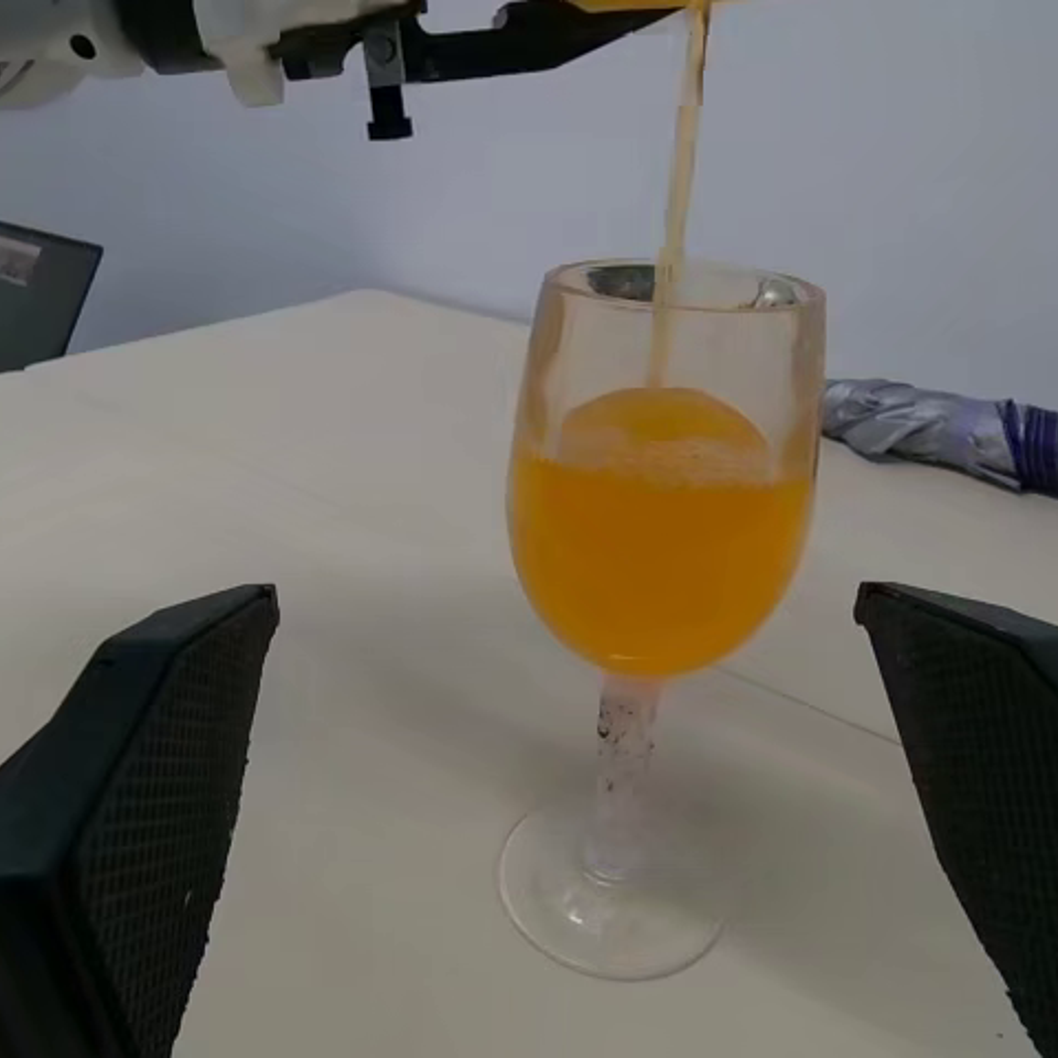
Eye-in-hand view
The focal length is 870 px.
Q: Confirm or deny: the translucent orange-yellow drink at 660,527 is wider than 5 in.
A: No
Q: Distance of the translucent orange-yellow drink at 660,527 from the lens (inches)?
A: About 7.2 in
